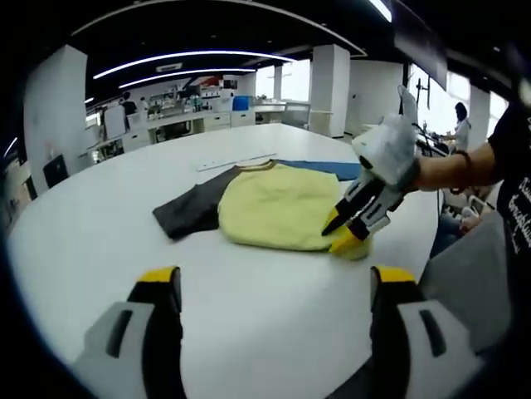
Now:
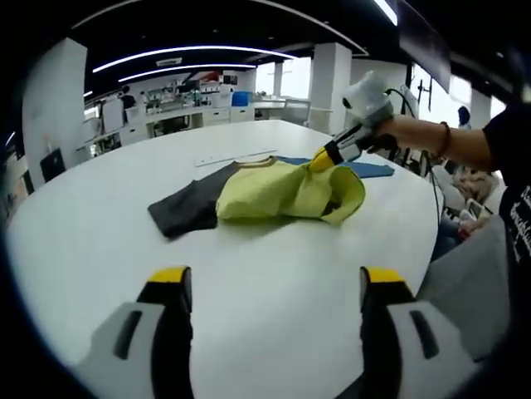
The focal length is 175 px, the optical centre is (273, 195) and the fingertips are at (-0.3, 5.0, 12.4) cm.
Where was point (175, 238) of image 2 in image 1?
[179, 240]
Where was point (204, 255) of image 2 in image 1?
[207, 256]
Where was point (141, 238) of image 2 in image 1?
[145, 240]
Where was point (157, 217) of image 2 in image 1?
[162, 220]
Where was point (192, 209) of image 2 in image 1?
[195, 211]
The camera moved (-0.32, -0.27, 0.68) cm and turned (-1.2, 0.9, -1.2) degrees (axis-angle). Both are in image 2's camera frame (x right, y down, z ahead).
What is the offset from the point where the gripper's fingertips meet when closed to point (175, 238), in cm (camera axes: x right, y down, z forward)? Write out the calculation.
Match in image 1: (179, 240)
Lens distortion: too large to triangulate
Depth ≈ 25.0 cm
Right of the camera ≈ -16.1 cm
Down from the camera ≈ 7.2 cm
Offset = (right, down, depth) - fingertips = (-16.1, 7.2, 25.0) - (-0.3, 5.0, 12.4) = (-15.8, 2.2, 12.6) cm
Is that point where the fingertips would close? no
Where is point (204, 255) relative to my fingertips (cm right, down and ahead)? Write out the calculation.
Match in image 1: (207, 256)
Lens distortion: small
Without the rotation = (207, 256) rotated by (1.2, -0.9, 1.2) degrees = (203, 251)
Shift in y = 251 - 255 = -4 px, too small to triangulate
Depth ≈ 23.1 cm
Right of the camera ≈ -10.1 cm
Down from the camera ≈ 8.8 cm
Offset = (right, down, depth) - fingertips = (-10.1, 8.8, 23.1) - (-0.3, 5.0, 12.4) = (-9.8, 3.8, 10.7) cm
Is that point where the fingertips would close? no
